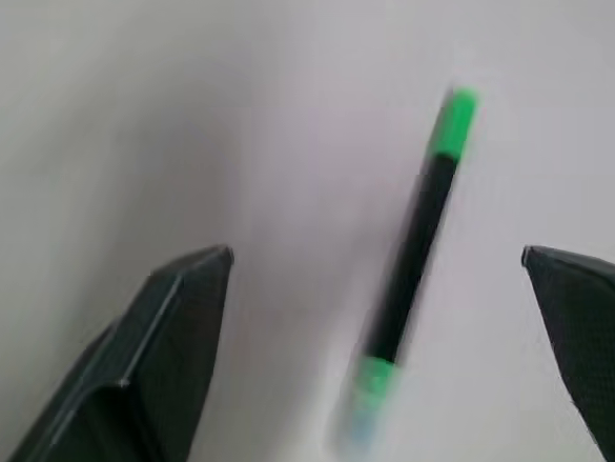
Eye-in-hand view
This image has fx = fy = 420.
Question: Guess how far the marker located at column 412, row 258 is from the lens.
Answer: 15.5 cm

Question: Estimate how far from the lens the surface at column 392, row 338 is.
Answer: 14.5 cm

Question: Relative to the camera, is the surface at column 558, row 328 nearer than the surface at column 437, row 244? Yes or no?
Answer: Yes

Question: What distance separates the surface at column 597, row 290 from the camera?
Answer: 7.2 cm

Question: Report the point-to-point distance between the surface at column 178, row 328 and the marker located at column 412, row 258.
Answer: 10.5 cm

